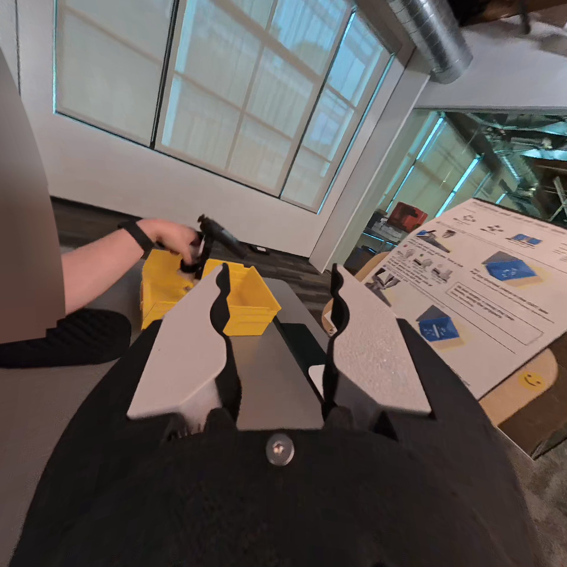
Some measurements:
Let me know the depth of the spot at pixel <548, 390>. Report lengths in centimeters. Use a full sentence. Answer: From the viewpoint of this photo, the spot at pixel <548, 390> is 183.9 centimeters away.
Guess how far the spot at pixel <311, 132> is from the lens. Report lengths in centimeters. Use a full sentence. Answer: The z-distance from the camera to the spot at pixel <311, 132> is 298.2 centimeters.
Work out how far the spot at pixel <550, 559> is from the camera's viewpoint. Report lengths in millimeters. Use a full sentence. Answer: The distance between the lens and the spot at pixel <550, 559> is 1222 millimeters.
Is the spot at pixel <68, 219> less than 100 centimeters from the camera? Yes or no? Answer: No.
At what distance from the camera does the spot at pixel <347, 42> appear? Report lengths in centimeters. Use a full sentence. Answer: The estimated depth of the spot at pixel <347, 42> from the camera is 261.1 centimeters.
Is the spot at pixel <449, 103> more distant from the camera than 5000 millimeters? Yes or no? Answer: No.
